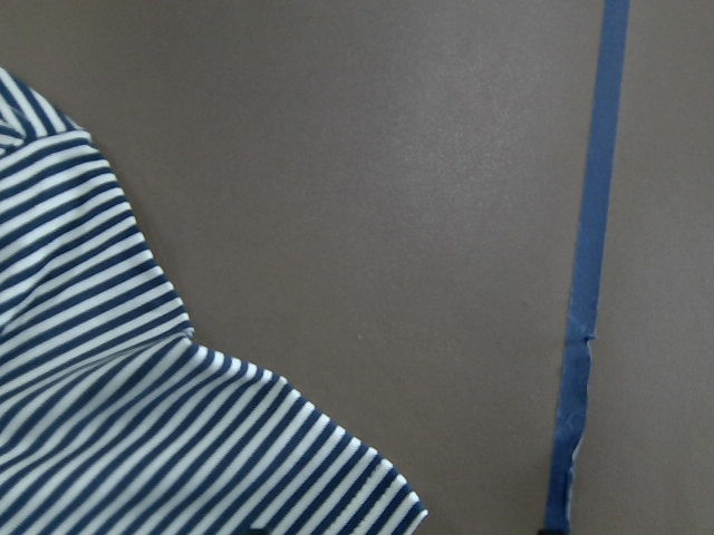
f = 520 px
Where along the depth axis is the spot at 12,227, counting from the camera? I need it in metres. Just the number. 0.165
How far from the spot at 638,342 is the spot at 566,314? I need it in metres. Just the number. 0.028
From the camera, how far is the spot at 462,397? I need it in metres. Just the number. 0.178
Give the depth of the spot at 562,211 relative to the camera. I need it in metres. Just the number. 0.192
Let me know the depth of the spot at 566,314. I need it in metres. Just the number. 0.185
